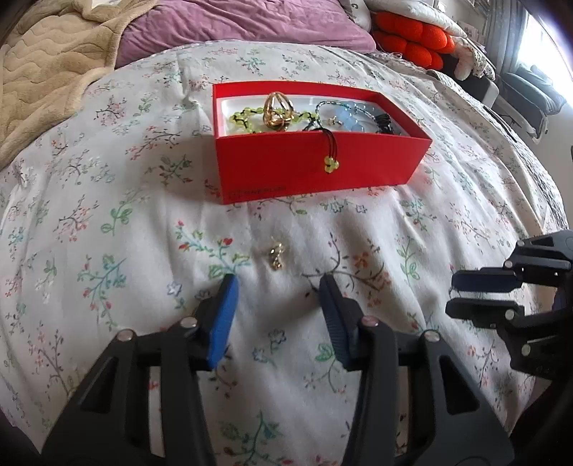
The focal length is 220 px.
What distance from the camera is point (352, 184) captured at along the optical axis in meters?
0.17

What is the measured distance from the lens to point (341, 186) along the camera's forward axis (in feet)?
0.56

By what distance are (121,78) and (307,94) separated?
1.067ft

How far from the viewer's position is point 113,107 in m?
0.22

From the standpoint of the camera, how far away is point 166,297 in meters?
0.11

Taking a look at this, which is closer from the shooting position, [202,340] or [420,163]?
[202,340]

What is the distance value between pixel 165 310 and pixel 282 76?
344 mm

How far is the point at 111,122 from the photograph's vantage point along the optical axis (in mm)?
219

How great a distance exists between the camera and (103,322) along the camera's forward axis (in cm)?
9.2

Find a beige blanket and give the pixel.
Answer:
(46, 71)

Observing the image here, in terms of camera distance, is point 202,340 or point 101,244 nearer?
point 202,340

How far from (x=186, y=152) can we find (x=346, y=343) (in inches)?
7.46

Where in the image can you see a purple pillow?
(233,25)

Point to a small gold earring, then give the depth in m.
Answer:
[276, 255], 0.135 m

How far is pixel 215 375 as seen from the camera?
8.7 cm

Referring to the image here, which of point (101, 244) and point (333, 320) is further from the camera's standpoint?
point (101, 244)

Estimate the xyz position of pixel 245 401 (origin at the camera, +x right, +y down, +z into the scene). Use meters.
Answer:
(-0.015, 0.085, 0.081)

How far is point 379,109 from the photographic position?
196 mm

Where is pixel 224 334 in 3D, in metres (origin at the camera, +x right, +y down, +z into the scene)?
(-0.022, 0.045, 0.082)

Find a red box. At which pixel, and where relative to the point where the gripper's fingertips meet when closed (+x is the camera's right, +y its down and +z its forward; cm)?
(315, 169), offset (2.7, -7.4, 1.8)

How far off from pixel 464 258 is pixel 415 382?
0.485ft
